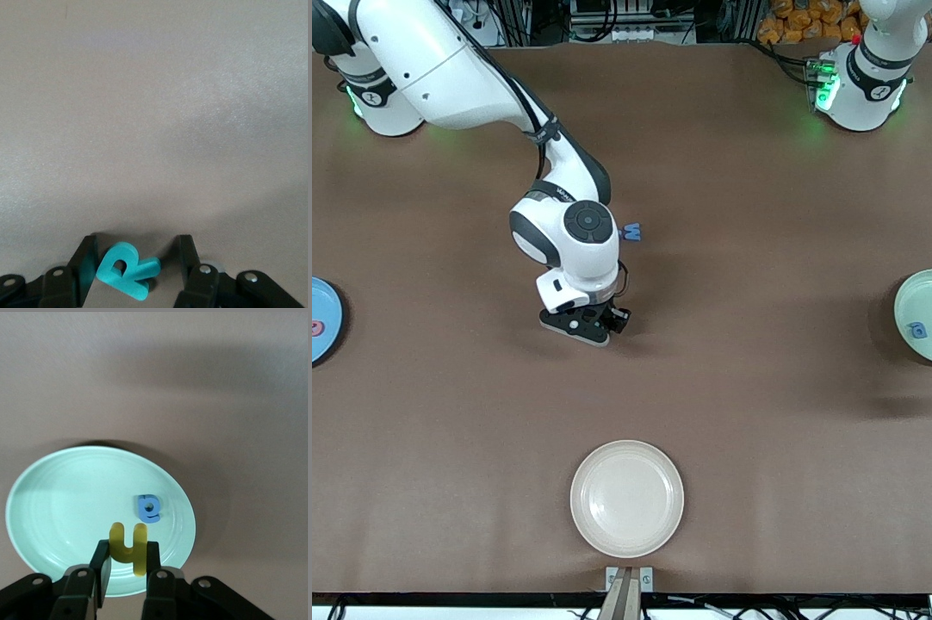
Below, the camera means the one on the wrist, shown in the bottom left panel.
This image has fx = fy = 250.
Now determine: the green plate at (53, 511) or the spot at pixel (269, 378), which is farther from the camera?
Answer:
green plate at (53, 511)
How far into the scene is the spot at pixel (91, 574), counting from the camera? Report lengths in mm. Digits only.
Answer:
115
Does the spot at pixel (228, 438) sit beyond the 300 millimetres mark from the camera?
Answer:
no
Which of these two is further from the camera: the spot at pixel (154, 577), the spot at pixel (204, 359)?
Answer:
spot at pixel (204, 359)
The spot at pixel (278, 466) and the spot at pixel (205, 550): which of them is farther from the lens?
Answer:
spot at pixel (205, 550)
